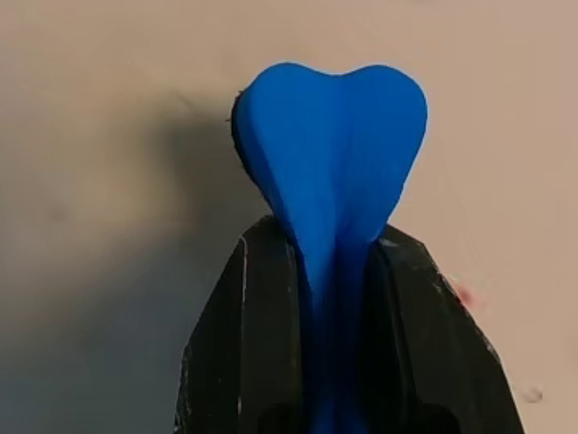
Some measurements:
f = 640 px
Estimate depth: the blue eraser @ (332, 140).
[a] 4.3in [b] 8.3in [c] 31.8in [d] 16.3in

a

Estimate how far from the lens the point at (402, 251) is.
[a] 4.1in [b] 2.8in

a

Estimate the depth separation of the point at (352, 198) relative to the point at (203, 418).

1.2in.

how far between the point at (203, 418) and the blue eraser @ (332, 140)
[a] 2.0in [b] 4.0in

a

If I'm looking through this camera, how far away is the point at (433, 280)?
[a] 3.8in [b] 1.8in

a

